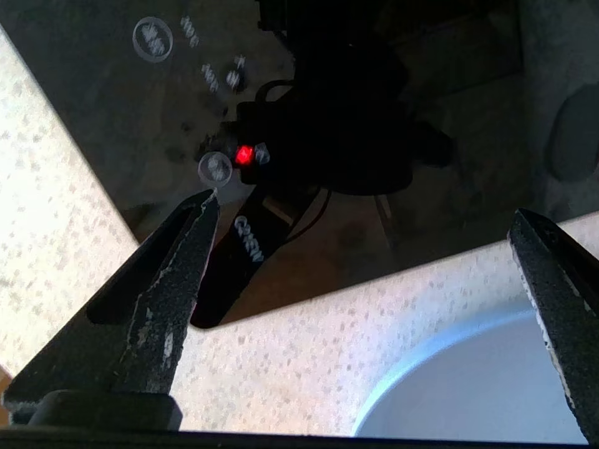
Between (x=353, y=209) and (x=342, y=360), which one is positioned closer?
(x=353, y=209)

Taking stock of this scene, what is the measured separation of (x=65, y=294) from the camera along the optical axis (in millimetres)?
191

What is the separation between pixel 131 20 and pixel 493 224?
0.521ft

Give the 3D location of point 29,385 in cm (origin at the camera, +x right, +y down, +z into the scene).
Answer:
(-4.3, 2.5, 6.6)

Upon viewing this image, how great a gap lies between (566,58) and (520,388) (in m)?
0.185

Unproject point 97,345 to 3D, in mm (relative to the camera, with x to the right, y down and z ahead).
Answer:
(-35, 21, 73)

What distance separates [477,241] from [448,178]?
35 mm

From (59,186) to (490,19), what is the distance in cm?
17.3

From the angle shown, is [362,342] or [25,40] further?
[362,342]

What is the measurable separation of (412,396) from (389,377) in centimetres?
2.6

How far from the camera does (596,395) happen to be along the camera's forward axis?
71 millimetres

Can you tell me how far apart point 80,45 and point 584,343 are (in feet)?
0.545

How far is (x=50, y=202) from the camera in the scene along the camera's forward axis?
0.171 m

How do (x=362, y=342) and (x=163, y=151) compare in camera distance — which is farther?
(x=362, y=342)

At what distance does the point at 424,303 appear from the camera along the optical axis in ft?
0.634

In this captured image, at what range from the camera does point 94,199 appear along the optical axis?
170 millimetres

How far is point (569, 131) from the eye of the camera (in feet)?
0.503

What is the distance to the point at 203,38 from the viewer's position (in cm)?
13.8

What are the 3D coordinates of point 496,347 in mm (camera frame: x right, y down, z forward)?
(108, 67, 213)

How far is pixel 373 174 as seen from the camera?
16.1 cm

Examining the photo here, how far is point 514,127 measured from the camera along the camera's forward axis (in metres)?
0.152
